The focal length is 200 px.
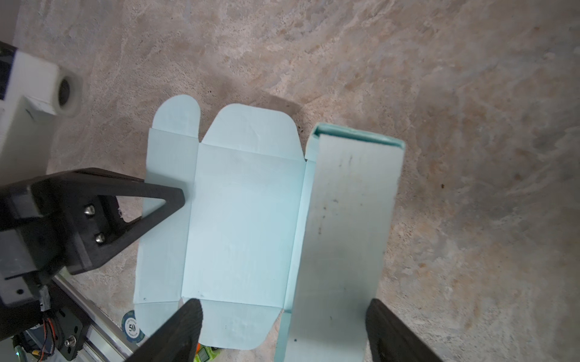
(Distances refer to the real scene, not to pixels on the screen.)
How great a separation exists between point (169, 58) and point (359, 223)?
0.289 meters

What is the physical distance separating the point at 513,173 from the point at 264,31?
251 mm

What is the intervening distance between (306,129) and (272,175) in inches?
2.19

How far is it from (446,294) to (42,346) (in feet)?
1.756

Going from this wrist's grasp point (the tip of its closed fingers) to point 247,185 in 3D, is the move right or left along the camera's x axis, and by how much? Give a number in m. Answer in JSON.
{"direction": "left", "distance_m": 0.030}

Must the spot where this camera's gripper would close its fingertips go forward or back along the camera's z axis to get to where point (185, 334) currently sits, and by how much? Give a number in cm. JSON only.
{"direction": "back", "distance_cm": 1.7}

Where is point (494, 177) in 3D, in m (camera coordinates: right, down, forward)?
(0.171, -0.013, 0.161)

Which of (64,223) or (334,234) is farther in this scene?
(64,223)

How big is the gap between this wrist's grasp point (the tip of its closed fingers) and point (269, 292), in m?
0.115

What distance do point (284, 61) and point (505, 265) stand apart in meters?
0.255

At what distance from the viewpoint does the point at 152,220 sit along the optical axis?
17.1 cm

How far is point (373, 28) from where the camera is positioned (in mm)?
183

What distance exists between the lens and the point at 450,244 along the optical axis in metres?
0.171

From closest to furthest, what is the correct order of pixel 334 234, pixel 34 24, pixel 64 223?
pixel 334 234
pixel 64 223
pixel 34 24

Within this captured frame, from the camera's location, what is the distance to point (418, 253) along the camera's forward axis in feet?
0.583

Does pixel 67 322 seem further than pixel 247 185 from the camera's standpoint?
Yes

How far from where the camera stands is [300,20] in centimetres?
20.2

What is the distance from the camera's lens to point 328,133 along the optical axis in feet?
0.301

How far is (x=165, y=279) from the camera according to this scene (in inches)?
7.48

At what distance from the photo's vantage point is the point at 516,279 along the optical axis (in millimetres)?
159

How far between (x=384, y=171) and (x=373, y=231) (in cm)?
2.5

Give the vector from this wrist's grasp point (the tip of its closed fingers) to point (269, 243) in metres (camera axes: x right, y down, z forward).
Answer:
(-0.009, -0.006, 0.105)

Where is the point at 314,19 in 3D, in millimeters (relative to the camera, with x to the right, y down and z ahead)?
(34, -160, 198)

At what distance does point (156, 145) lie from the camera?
0.583 feet

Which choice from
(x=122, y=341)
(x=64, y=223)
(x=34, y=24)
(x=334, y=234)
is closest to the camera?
(x=334, y=234)

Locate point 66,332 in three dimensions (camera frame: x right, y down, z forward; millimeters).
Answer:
(-317, 191, 301)

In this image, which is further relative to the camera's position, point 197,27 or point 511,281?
point 197,27
